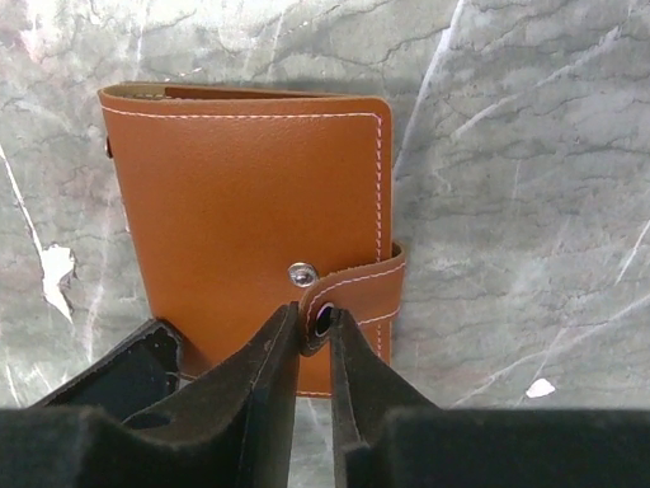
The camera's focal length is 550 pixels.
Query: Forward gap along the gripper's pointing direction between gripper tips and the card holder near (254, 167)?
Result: Approximately 0.028 metres
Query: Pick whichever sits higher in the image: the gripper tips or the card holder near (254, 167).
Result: The card holder near (254, 167)
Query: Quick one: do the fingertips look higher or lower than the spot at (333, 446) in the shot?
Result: Higher
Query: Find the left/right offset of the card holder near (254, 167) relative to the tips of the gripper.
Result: 0.015 metres left
